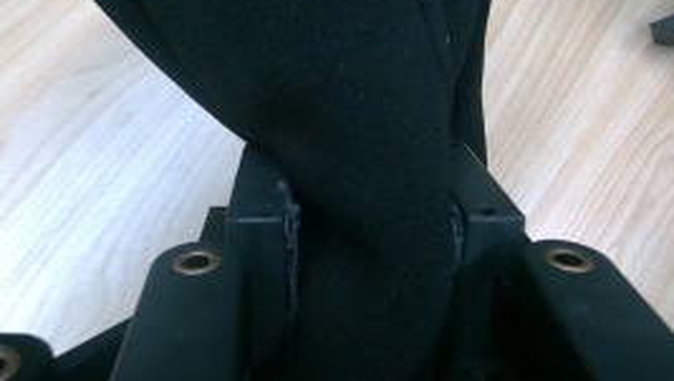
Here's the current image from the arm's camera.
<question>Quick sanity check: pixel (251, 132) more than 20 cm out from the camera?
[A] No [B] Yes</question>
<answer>A</answer>
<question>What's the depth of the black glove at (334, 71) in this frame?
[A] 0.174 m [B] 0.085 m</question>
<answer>B</answer>
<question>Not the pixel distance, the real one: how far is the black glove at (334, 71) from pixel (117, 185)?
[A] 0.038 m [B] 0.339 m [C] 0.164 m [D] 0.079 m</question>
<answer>C</answer>
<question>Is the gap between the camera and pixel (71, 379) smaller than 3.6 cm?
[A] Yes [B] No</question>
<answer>B</answer>
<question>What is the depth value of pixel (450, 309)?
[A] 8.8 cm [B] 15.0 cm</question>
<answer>A</answer>
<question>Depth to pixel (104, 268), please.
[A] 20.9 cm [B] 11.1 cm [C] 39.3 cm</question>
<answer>A</answer>
